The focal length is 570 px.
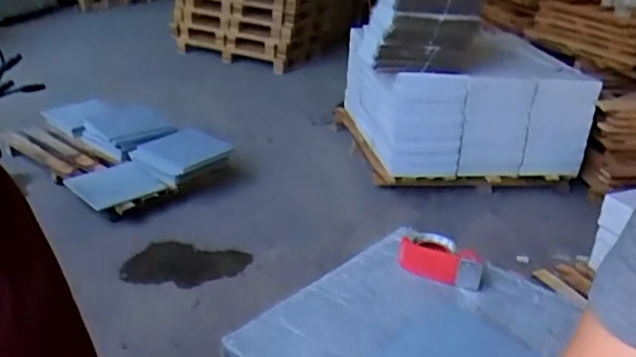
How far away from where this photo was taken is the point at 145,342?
5.723ft

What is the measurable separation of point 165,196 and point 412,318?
1.845m

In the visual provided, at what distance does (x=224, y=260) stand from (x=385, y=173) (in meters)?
1.046

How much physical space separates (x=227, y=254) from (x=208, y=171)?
68.6 cm

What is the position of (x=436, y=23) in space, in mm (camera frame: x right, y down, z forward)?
(569, -746, 2762)

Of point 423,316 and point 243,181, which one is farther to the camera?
point 243,181

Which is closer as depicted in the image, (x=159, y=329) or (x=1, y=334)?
(x=1, y=334)

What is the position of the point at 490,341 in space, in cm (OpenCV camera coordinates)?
(26.4, 25.0, 88.1)

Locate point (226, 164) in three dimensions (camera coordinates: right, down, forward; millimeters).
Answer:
(-452, -70, 2833)

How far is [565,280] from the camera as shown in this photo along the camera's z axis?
2.295 metres

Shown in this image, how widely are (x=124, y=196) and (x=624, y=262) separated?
8.293 ft

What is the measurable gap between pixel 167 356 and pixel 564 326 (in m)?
1.171

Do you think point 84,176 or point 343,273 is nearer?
point 343,273

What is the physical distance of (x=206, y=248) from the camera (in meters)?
2.327

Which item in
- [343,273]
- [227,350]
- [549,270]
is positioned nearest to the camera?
[227,350]

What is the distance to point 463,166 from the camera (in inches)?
111.76

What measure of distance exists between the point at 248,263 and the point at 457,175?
47.87 inches

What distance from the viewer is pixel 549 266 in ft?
7.524

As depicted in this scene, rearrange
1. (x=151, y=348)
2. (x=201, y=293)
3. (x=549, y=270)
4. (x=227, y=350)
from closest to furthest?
(x=227, y=350) → (x=151, y=348) → (x=201, y=293) → (x=549, y=270)

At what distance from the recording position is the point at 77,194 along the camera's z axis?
2576 millimetres

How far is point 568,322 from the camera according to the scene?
0.962 meters

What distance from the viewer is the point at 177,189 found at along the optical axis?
2648 mm

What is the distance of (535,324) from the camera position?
3.079ft
